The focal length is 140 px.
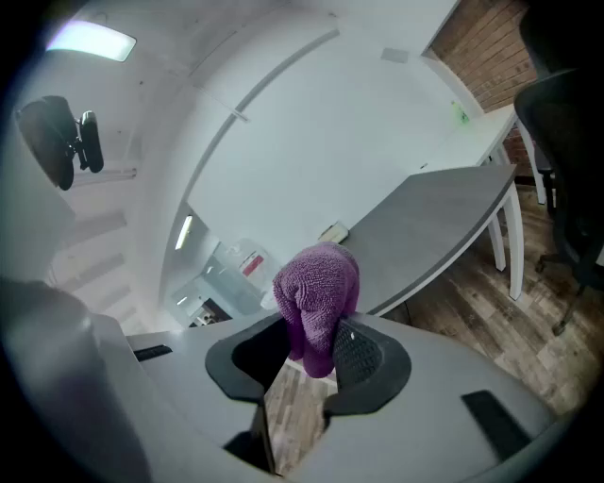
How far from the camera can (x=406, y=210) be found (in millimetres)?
594

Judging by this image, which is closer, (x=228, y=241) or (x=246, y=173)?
(x=246, y=173)

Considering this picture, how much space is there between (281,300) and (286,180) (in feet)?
3.558

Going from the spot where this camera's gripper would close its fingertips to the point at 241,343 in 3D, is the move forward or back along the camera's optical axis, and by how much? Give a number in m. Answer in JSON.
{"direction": "back", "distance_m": 0.052}

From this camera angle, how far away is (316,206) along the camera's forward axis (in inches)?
42.01

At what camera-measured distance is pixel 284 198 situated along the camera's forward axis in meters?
1.088

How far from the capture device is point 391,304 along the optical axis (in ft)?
1.098

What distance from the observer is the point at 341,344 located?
0.256ft

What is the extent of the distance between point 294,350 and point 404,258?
17.61 inches

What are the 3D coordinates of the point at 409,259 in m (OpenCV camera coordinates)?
(0.313, 0.066, 0.381)

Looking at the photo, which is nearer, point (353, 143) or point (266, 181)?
point (353, 143)

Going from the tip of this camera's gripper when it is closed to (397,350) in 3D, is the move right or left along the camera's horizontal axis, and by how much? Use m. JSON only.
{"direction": "right", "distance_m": 0.046}

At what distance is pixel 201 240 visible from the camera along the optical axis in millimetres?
3298

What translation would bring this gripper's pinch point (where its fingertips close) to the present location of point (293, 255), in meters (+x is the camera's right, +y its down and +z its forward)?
(-0.121, 0.092, 1.117)

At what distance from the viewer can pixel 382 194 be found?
3.146 feet

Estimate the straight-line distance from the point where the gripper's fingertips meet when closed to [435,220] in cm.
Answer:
53.7

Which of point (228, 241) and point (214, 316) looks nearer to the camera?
point (228, 241)

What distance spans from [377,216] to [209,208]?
1.467 meters

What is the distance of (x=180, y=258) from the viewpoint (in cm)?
324.2

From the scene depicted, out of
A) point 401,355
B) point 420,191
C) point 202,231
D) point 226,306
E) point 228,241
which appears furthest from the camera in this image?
point 226,306

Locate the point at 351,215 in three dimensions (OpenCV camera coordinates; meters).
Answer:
(0.334, -0.175, 1.045)

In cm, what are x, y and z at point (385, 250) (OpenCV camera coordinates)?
(30.7, 4.7, 51.7)

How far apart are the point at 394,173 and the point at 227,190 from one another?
4.538ft

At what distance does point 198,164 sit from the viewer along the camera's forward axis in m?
1.055

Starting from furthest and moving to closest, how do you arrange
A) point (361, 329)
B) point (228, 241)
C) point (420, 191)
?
point (228, 241), point (420, 191), point (361, 329)

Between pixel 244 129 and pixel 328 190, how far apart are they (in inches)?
34.61

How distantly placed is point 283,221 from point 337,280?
1.096 meters
